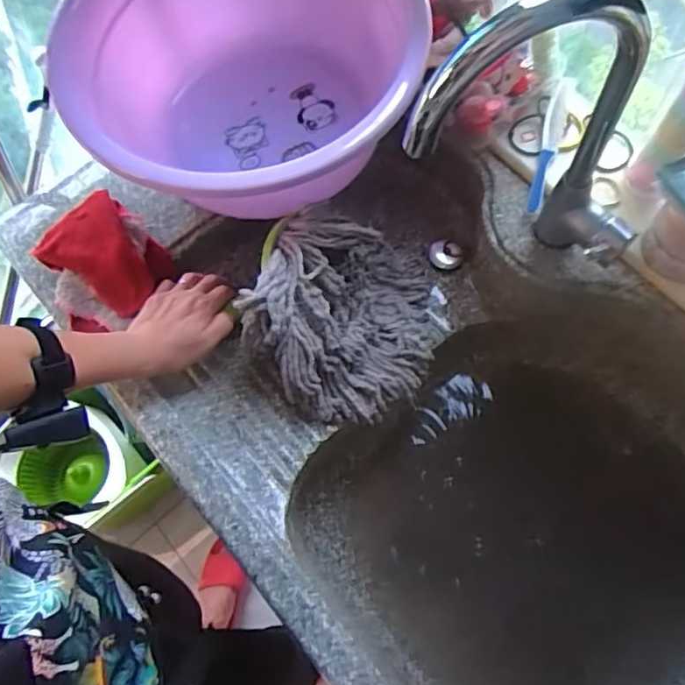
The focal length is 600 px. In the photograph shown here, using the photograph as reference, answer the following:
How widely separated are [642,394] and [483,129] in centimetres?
39.6

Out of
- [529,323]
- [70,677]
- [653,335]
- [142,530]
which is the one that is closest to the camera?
[70,677]

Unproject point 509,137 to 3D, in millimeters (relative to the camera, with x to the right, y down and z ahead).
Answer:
(203, -248, 717)

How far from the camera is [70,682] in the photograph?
289 mm

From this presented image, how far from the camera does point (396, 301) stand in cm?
75.0

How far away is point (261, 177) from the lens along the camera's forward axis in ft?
1.83

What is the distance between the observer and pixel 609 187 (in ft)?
2.25

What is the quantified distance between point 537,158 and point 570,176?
12.5 centimetres

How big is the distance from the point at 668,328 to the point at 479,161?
0.30 m

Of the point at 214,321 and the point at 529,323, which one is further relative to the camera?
the point at 529,323

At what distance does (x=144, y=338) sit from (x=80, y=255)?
0.484 feet

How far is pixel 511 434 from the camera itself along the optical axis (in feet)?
2.73

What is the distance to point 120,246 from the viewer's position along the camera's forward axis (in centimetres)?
69.7

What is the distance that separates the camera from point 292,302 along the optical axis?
615 millimetres

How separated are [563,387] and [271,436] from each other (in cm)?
40.7

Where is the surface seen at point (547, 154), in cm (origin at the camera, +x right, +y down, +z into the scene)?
(24.2, -22.1, 69.4)

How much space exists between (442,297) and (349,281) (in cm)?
14.3

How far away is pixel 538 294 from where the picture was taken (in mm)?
704

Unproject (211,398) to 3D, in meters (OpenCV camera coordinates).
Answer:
(-0.147, 0.064, 0.684)

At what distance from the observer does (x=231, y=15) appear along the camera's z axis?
0.76 metres

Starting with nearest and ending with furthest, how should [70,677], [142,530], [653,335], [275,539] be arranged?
[70,677]
[275,539]
[653,335]
[142,530]

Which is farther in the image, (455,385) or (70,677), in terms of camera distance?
(455,385)

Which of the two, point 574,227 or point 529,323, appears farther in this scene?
point 529,323
